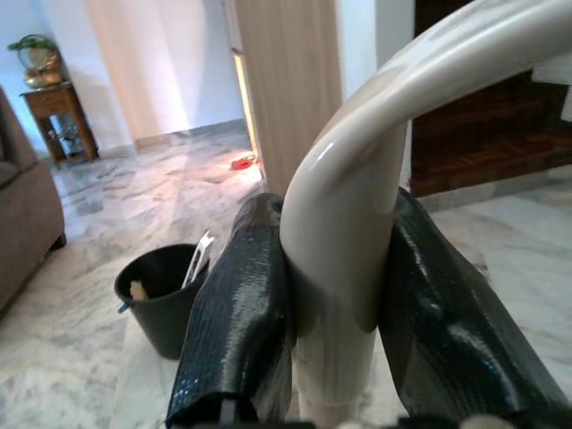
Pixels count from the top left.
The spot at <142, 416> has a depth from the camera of 0.920 metres.
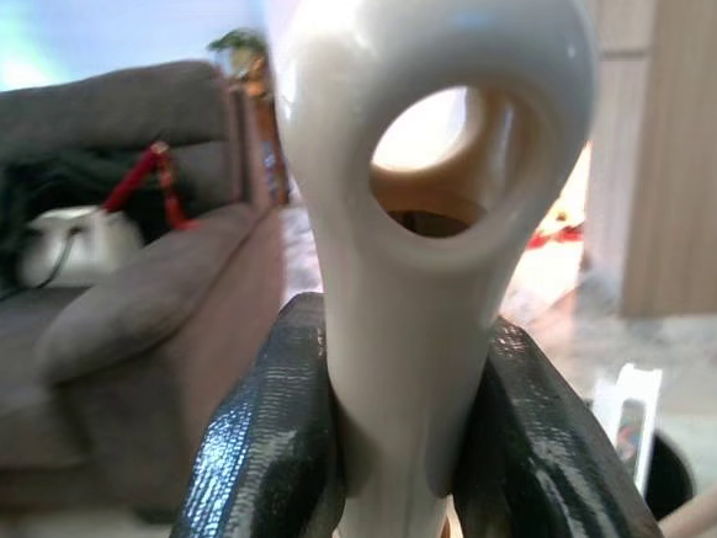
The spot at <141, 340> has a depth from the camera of 0.805 metres.
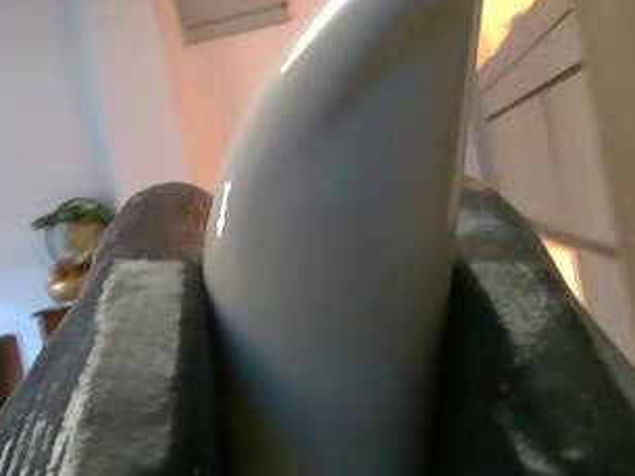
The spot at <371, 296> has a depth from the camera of 0.066 metres.
